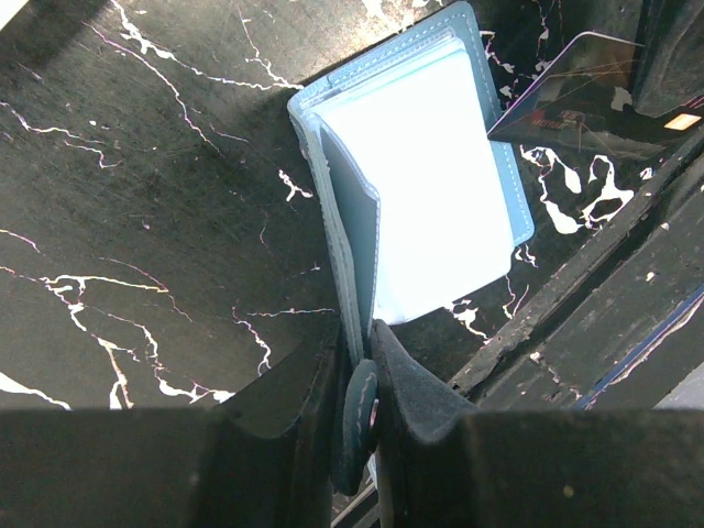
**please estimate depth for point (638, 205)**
~238 mm

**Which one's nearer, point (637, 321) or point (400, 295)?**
point (400, 295)

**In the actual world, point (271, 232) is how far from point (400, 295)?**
~59 mm

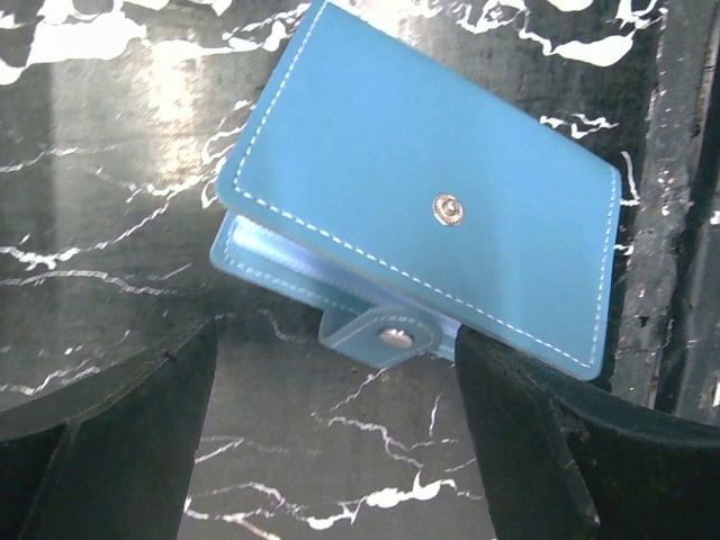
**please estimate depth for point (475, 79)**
~155 mm

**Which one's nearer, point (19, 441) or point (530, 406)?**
point (19, 441)

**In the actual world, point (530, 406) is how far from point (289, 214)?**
~62 mm

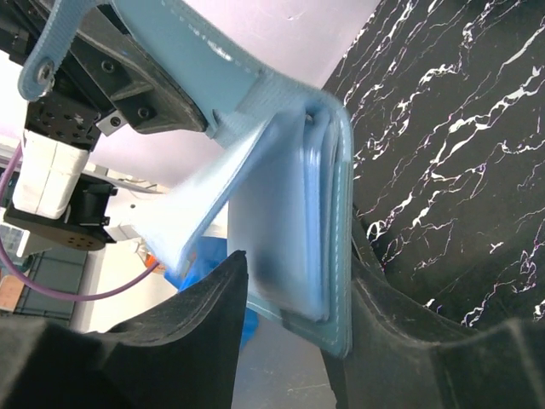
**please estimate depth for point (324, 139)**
~116 mm

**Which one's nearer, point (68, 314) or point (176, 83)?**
point (176, 83)

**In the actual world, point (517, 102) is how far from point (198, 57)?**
~373 mm

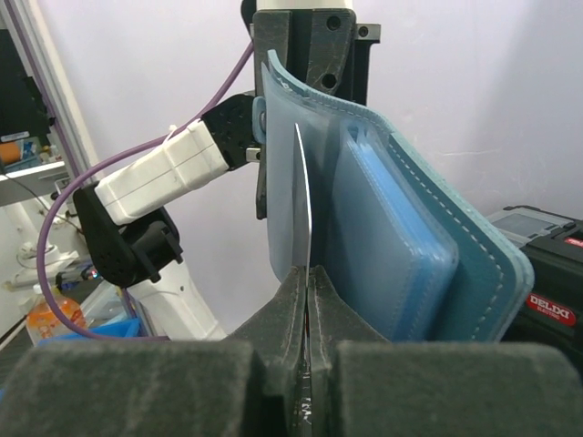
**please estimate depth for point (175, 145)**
~388 mm

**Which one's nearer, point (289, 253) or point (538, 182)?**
point (289, 253)

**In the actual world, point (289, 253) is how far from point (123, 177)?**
~321 mm

